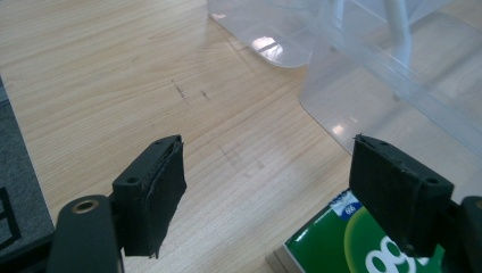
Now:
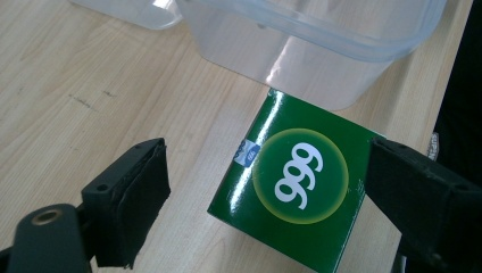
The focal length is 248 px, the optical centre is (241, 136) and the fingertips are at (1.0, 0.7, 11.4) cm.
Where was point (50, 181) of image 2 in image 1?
[116, 140]
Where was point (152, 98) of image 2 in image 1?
[241, 116]
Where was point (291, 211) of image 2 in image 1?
out of view
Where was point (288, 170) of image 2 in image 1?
[386, 245]
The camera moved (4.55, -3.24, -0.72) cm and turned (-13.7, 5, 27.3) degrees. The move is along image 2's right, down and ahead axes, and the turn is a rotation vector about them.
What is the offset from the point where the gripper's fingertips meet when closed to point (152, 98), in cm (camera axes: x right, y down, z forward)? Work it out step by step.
In image 1: (241, 116)
Lens distortion: small
With the camera's turn undone = (241, 116) rotated by (13.7, -5, -27.3) degrees = (195, 64)
Shift in x = 195 - 152 = 43 px
Pixels from centre = 195 - 241 = -46 px
Depth = (focal length * move right - pixels from centre * move ahead) / shift = (248 * 4.55 - (-46) * (-0.72)) / 43 = (1128.4 - 33.12) / 43 = 1095.28 / 43 = 25.5 cm
Right of the camera = (x - centre x) * depth / focal length = (152 - 241) * 25.5 / 248 = -9.2 cm
Down from the camera = (y - centre y) * depth / focal length = (98 - 136) * 25.5 / 248 = -3.9 cm
From the fingertips = (right, down, depth) - fingertips = (-9.2, -3.9, 25.5) - (1.0, 0.7, 11.4) = (-10.2, -4.6, 14.1) cm
Would closing now pinch that exact spot? no
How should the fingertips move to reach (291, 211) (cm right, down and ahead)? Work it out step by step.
In image 1: out of view, so can't triangulate
Estimated depth ≈ 13.8 cm
Right of the camera = (x - centre x) * depth / focal length = (291 - 241) * 13.8 / 248 = 2.8 cm
Down from the camera = (y - centre y) * depth / focal length = (211 - 136) * 13.8 / 248 = 4.2 cm
From the fingertips = (right, down, depth) - fingertips = (2.8, 4.2, 13.8) - (1.0, 0.7, 11.4) = (1.8, 3.5, 2.4) cm
Would closing now pinch that exact spot? no
